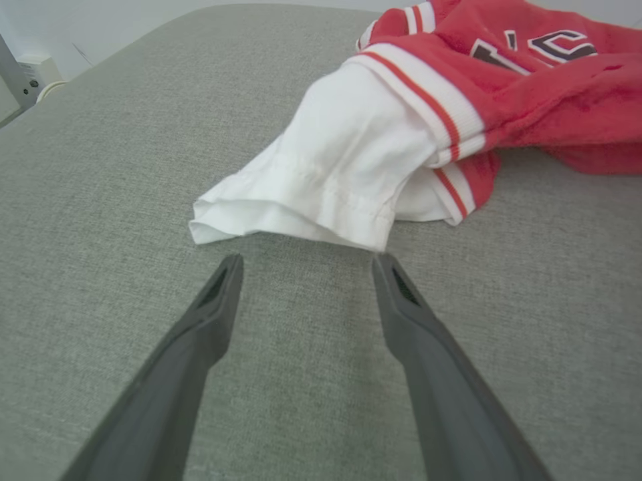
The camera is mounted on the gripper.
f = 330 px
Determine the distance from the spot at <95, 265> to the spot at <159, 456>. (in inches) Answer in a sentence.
A string stretched from the spot at <95, 265> to the spot at <159, 456> would measure 4.7 inches.
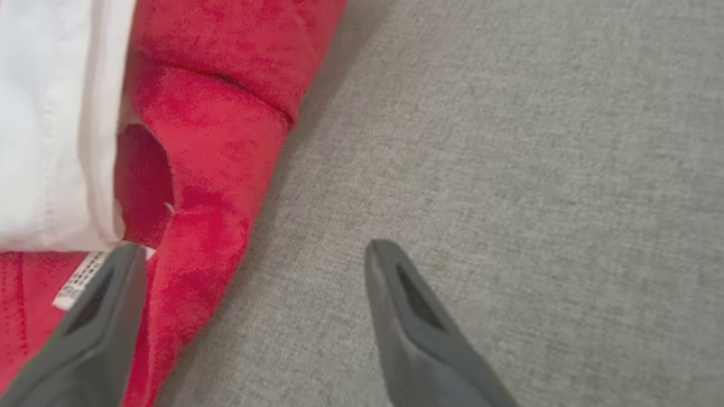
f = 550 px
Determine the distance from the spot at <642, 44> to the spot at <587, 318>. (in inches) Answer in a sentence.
A string stretched from the spot at <642, 44> to the spot at <587, 318> would measure 3.2 inches.
